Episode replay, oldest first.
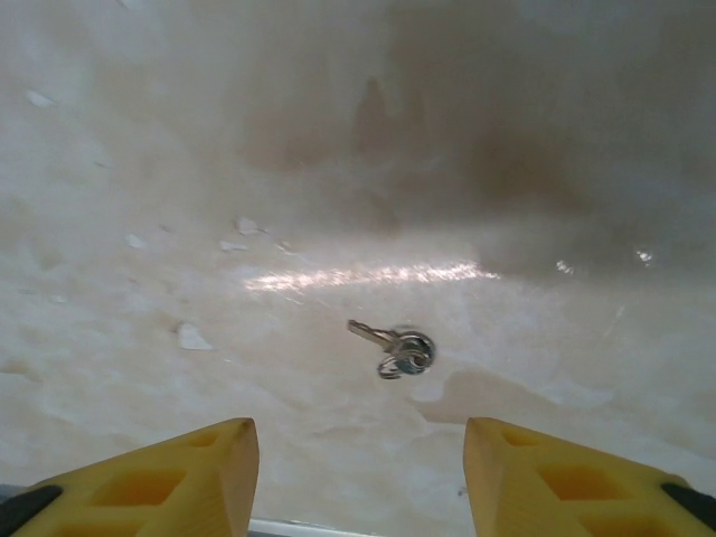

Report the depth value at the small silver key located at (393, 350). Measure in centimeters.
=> 14.8
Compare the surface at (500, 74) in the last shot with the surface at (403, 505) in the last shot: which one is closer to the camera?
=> surface at (500, 74) in the last shot
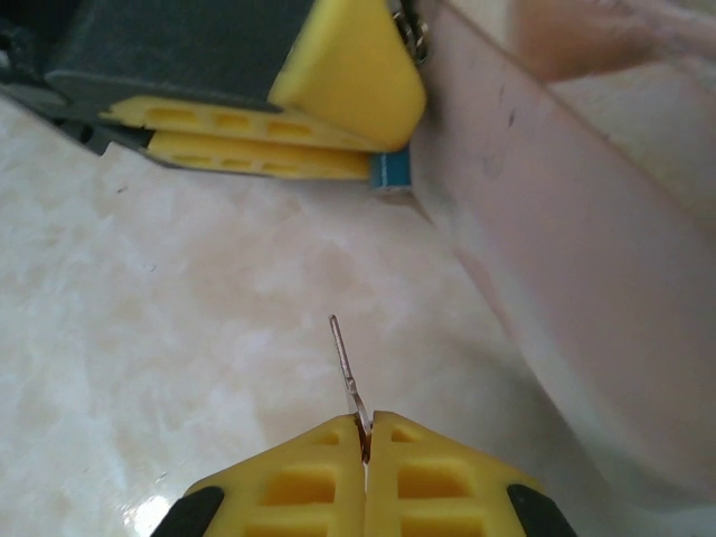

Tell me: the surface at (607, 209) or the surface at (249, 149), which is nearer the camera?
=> surface at (607, 209)
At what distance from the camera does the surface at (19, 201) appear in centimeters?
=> 24.6
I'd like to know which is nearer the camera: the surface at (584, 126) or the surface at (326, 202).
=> surface at (584, 126)
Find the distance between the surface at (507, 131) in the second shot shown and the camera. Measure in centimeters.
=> 8.9
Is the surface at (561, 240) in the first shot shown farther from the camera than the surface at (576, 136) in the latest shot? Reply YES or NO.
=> YES
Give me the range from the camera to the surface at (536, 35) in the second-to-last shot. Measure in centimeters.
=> 10.1
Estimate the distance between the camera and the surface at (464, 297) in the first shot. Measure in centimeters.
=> 13.3
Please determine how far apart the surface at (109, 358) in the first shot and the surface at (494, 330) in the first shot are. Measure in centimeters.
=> 16.1
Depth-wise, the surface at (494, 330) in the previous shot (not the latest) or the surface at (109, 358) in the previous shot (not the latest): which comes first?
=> surface at (494, 330) in the previous shot (not the latest)
